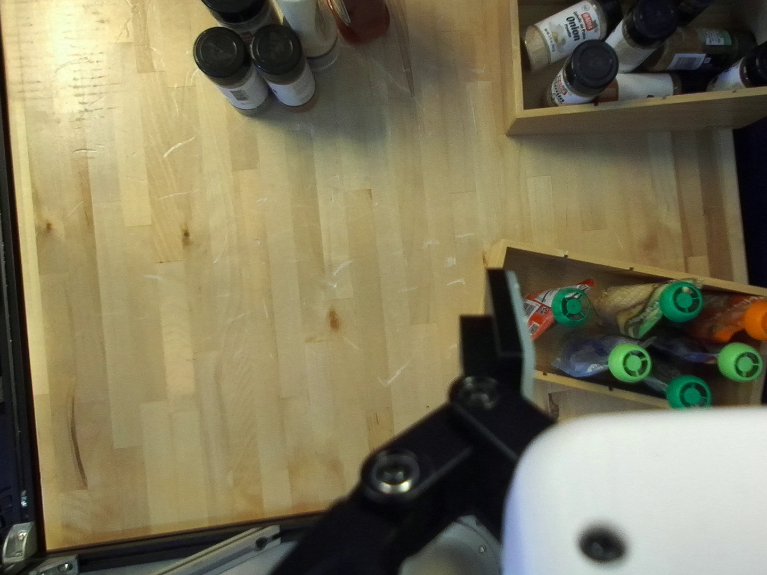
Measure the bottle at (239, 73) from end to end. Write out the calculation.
Physical span ≈ 8.6 cm
Edge pixels: (201, 32), (264, 101)
Span in the image = √((264 − 201)² + (101 − 32)²) = 93 px
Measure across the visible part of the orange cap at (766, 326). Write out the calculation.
Physical span ≈ 3.2 cm
Edge pixels: (766, 301), (766, 341)
Span in the image = 341 − 301 = 40 px
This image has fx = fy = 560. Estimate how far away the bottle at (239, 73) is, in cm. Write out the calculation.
Depth = focal length × physical span / span in the image = 560 × 8.6 / 93 = 51.8 cm
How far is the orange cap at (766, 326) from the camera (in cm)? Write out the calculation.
Depth = focal length × physical span / span in the image = 560 × 3.2 / 40 = 44.8 cm
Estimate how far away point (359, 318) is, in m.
0.592
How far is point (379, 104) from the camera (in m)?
0.598
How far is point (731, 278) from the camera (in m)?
0.628
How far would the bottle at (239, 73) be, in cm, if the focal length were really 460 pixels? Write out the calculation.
Depth = focal length × physical span / span in the image = 460 × 8.6 / 93 = 42.5 cm
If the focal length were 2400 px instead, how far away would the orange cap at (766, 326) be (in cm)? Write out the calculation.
Depth = focal length × physical span / span in the image = 2400 × 3.2 / 40 = 192.0 cm
